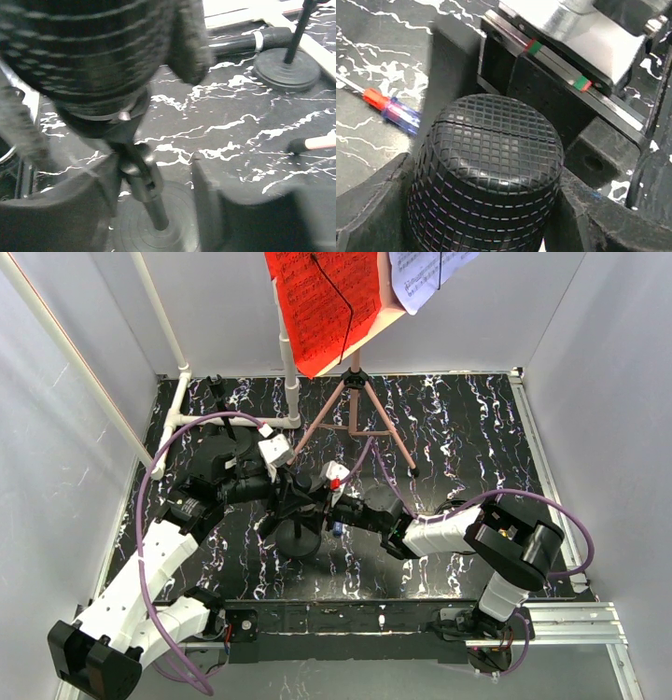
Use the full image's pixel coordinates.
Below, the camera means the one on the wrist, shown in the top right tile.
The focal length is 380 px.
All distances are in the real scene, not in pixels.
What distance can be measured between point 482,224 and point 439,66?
0.274ft

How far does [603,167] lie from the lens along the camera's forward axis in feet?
0.480

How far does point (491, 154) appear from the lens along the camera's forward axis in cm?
10.8

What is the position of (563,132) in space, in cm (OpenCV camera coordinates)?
(2.6, 0.3, 17.0)

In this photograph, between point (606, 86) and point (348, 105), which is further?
point (348, 105)

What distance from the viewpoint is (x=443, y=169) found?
0.340 feet

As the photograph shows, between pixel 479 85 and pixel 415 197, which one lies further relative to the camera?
pixel 479 85

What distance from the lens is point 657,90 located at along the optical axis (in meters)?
0.450

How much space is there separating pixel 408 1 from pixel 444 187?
0.369 meters

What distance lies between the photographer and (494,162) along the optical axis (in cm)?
10.6

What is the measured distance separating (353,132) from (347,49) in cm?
9.2

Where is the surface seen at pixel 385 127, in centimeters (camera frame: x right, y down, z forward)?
(-11.8, 0.1, 37.6)

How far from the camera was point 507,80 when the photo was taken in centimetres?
18.5

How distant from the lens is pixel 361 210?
88mm

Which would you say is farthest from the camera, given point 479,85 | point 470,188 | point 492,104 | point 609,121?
point 479,85

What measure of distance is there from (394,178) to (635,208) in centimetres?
33.9

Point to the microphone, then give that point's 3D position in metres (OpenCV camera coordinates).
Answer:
(486, 182), at (-0.005, 0.015, 0.101)

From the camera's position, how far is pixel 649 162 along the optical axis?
42.0 centimetres
